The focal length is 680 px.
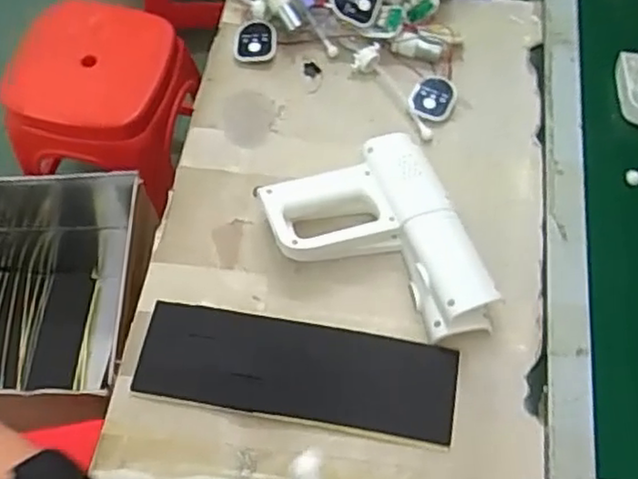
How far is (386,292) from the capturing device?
67.8 centimetres

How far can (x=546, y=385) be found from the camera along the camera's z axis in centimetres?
64.7

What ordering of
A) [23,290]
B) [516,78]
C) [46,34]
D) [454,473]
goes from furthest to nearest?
1. [23,290]
2. [46,34]
3. [516,78]
4. [454,473]

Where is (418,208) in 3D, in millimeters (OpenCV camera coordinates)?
(98, -30, 675)

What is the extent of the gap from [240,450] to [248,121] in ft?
1.279

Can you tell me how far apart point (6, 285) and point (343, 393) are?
1048 mm

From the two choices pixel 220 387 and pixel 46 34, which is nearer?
pixel 220 387

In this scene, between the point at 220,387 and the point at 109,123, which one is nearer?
the point at 220,387

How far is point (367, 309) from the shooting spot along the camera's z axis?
67.8 cm

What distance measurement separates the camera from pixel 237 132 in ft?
2.681

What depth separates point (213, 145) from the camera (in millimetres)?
806

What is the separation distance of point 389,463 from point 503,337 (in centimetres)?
16.3

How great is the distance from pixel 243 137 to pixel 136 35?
21.80 inches

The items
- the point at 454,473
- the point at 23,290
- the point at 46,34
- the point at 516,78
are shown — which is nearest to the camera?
the point at 454,473

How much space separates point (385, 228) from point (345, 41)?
0.272 metres

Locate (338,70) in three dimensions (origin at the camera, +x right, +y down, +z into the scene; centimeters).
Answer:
(2.3, -20.6, 82.9)

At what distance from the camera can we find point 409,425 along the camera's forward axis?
2.076 feet

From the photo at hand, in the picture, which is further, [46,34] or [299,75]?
[46,34]

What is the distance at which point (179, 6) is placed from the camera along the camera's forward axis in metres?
1.726

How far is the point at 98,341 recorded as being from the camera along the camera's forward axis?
143.5 cm

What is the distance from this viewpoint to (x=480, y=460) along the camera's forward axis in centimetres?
61.6

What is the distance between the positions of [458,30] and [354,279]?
34.8 centimetres

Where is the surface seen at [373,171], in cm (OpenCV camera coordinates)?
(5.6, -6.9, 69.5)
